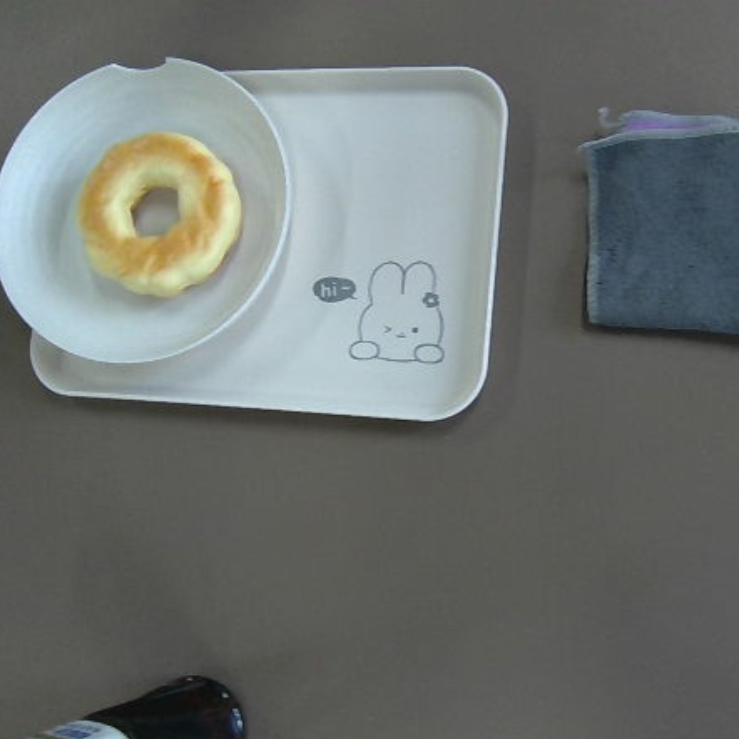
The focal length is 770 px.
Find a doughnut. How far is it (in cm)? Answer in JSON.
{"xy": [152, 266], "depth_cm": 47.5}
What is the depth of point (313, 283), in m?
0.490
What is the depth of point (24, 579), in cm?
50.1
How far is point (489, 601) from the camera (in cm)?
44.3
